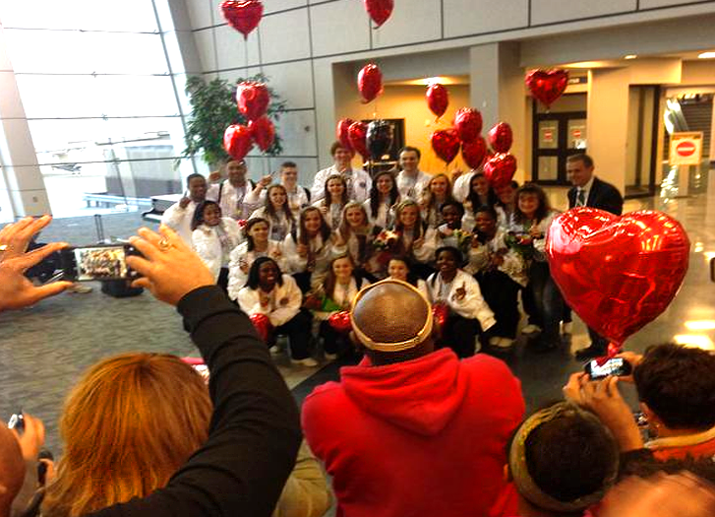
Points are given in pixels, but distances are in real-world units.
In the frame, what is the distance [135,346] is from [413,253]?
259cm

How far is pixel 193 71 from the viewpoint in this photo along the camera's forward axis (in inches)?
476

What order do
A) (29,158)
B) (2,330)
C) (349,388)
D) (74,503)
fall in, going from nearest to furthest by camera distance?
(74,503)
(349,388)
(2,330)
(29,158)

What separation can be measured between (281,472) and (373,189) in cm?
491

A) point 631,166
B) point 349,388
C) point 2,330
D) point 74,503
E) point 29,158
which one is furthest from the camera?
point 631,166

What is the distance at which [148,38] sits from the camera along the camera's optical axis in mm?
11868

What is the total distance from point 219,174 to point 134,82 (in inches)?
253

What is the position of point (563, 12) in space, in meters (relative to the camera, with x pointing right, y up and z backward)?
(2.60, 3.11, -7.50)

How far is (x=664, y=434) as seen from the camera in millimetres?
1547

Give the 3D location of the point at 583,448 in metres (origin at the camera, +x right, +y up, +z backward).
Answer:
(0.43, -0.36, -1.12)

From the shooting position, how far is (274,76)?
11.1 meters

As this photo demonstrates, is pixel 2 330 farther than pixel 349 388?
Yes

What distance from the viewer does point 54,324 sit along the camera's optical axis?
6.03 metres

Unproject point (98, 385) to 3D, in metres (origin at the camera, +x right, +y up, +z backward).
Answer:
(-0.38, -0.19, -0.88)

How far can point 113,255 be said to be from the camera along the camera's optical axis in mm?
1208

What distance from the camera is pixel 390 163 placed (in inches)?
319

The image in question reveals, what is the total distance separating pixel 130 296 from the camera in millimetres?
6911

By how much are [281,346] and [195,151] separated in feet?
21.9

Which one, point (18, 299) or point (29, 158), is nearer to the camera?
point (18, 299)

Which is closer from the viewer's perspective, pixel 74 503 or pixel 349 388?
pixel 74 503

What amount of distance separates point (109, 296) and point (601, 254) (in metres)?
6.25

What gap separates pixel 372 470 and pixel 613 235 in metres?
1.30

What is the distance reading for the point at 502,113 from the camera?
836 cm
